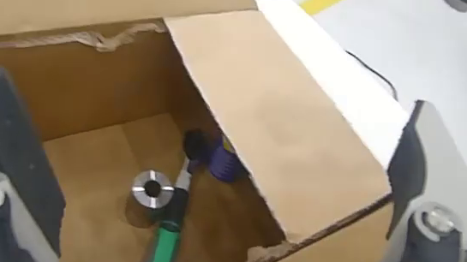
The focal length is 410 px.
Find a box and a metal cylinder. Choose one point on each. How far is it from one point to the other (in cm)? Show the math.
Box: pixel (129, 35), depth ≈ 38.2 cm
Metal cylinder: pixel (152, 189), depth ≈ 40.0 cm
Difference across the image ≈ 15.0 cm
Depth difference = 40.0 - 38.2 = 1.8 cm
Total distance = √(difference across the image² + depth difference²) = √(15.0² + 1.8²) = 15.1 cm
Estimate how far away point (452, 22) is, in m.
2.31
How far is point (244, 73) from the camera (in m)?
0.38
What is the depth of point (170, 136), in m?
0.49
